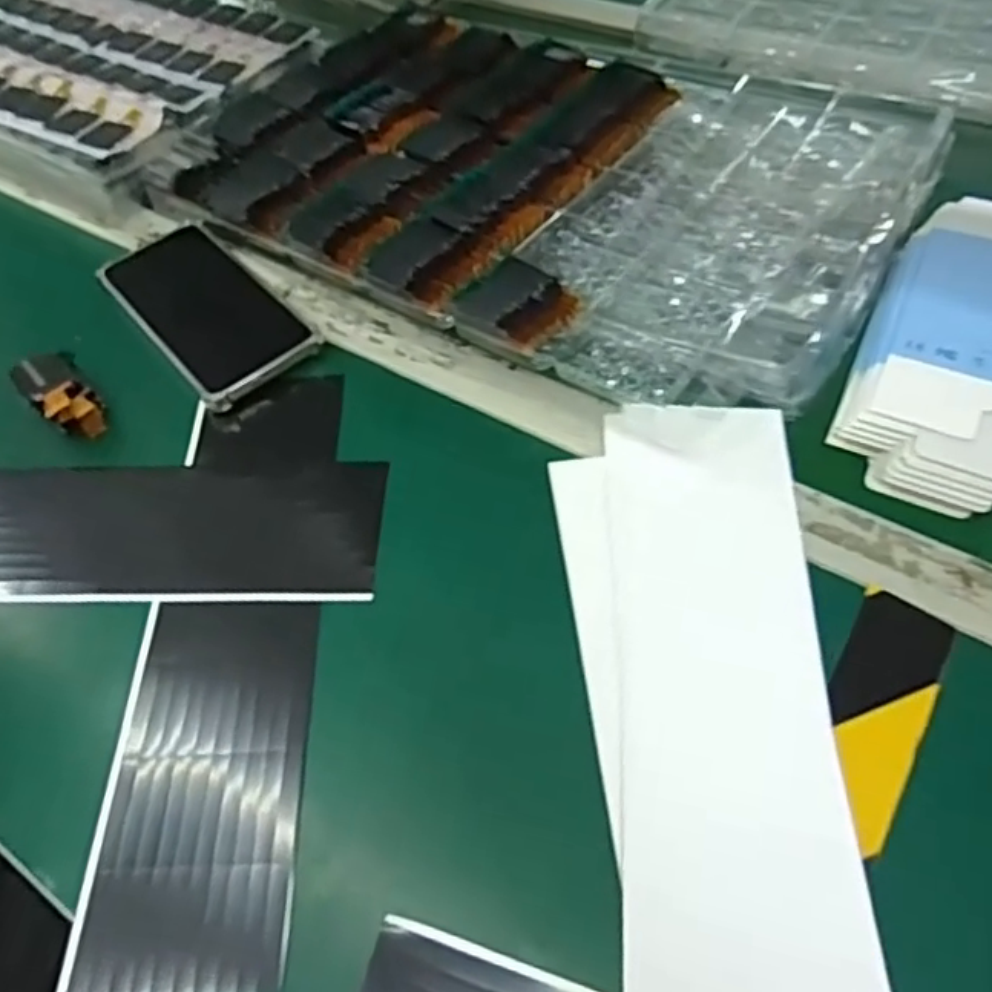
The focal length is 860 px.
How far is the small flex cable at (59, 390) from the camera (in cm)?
49.2
